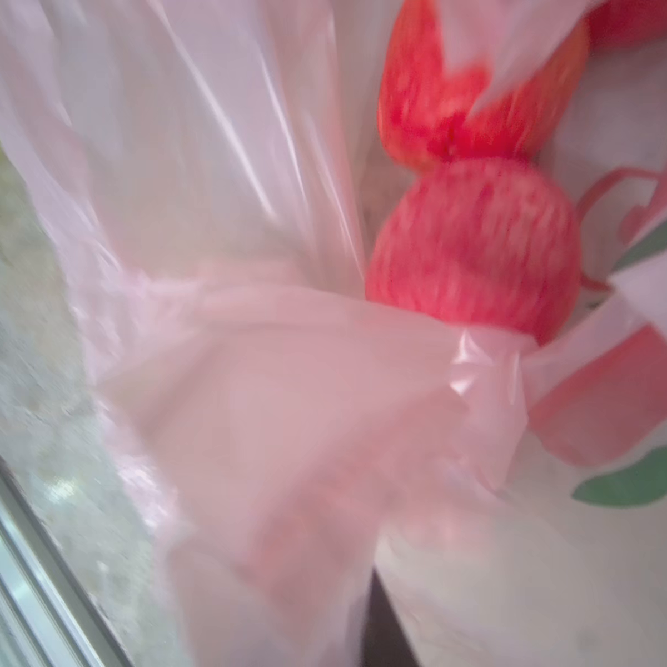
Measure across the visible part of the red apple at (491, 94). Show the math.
Real size: about 6.4 cm
Edge pixels: (382, 79), (566, 105)
Size in the image = sqrt((566 - 382)^2 + (105 - 79)^2) = 186 px
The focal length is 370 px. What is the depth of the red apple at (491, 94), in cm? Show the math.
Distance from the camera = focal length * real size / size in the image = 370 * 6.4 / 186 = 12.7 cm
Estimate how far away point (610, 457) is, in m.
0.163
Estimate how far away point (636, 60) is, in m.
0.160
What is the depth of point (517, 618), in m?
0.173
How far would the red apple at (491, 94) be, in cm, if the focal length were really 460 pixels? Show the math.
Distance from the camera = focal length * real size / size in the image = 460 * 6.4 / 186 = 15.8 cm
